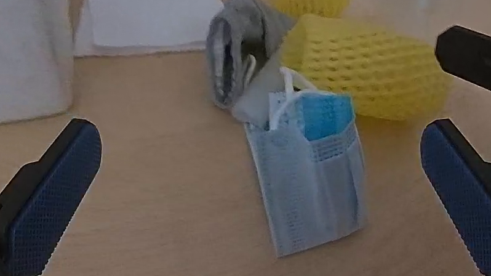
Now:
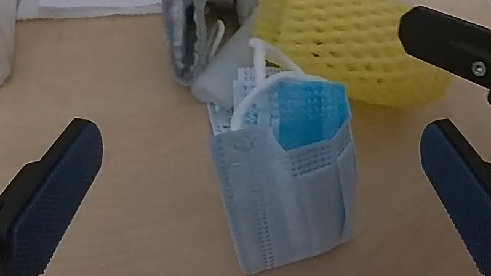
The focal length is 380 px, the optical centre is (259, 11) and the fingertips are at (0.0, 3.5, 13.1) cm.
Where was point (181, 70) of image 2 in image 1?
[221, 96]
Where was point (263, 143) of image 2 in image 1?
[293, 139]
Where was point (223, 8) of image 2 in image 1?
[253, 45]
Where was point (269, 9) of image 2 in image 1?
[291, 44]
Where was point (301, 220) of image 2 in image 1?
[323, 203]
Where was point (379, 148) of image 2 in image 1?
[387, 157]
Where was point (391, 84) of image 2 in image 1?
[394, 100]
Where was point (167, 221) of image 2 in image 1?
[213, 217]
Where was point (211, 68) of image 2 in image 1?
[247, 94]
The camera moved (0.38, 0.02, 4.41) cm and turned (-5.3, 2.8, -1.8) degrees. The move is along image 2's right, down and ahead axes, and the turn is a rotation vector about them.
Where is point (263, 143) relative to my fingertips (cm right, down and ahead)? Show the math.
Same point in image 1: (293, 139)
Lens distortion: too large to triangulate
Depth ≈ 9.7 cm
Right of the camera = (x - centre x) · depth / focal length = (263 - 259) · 9.7 / 380 = 0.1 cm
Down from the camera = (y - centre y) · depth / focal length = (143 - 11) · 9.7 / 380 = 3.4 cm
From the fingertips = (right, down, depth) - fingertips = (0.1, 3.4, 9.7) - (0.0, 3.5, 13.1) = (0.1, -0.1, -3.4) cm
Would closing now pinch that exact spot? maybe
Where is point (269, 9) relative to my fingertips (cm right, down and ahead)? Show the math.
Same point in image 1: (291, 44)
Lens distortion: small
Without the rotation = (291, 44) rotated by (5.3, -2.8, 1.8) degrees = (272, 9)
Parallax in x = 272 - 269 = 3 px, too small to triangulate
Depth ≈ 18.1 cm
Right of the camera = (x - centre x) · depth / focal length = (269 - 259) · 18.1 / 380 = 0.5 cm
Down from the camera = (y - centre y) · depth / focal length = (9 - 11) · 18.1 / 380 = -0.1 cm
From the fingertips = (right, down, depth) - fingertips = (0.5, -0.1, 18.1) - (0.0, 3.5, 13.1) = (0.5, -3.6, 5.0) cm
Would closing now pinch that exact spot? no
